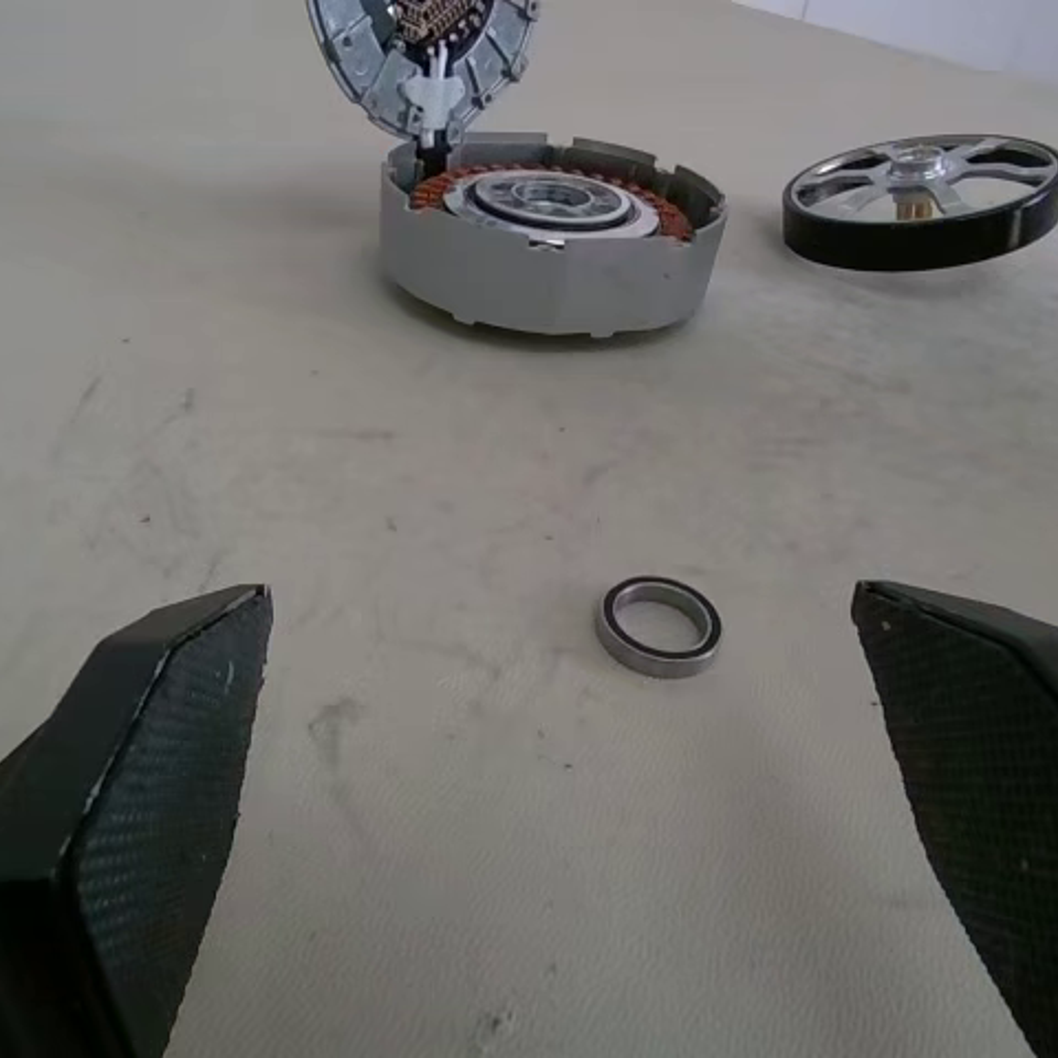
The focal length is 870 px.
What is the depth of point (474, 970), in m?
0.099
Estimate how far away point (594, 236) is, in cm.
21.6
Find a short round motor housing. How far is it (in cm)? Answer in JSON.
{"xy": [490, 274], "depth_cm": 21.2}
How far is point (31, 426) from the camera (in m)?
0.177
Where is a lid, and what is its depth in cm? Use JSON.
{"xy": [426, 65], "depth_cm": 23.8}
